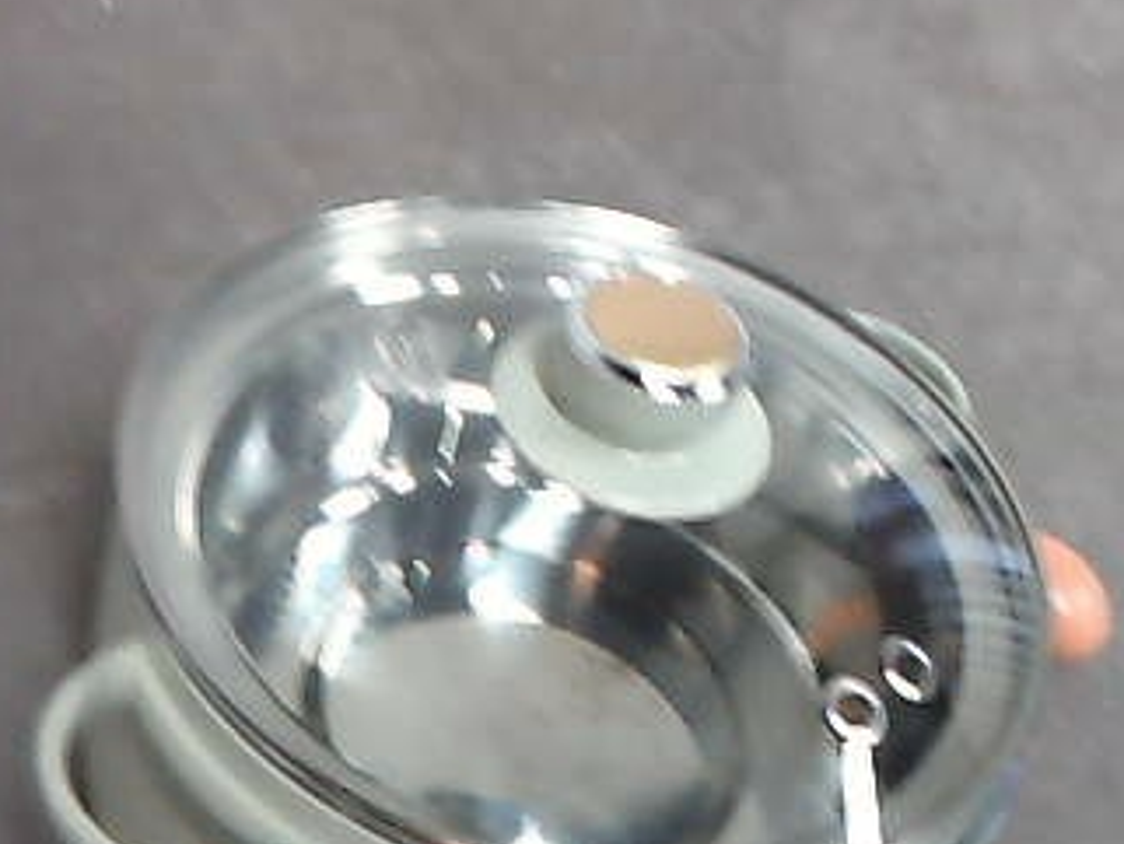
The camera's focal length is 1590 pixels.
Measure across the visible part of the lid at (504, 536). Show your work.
Real size ≈ 23.4 cm
Opposite edges: (120, 482), (1042, 612)
Apparent size = sqrt((1042 - 120)^2 + (612 - 482)^2) = 931 px
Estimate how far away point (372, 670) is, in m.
0.490
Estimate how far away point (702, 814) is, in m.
0.493
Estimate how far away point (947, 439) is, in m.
0.457
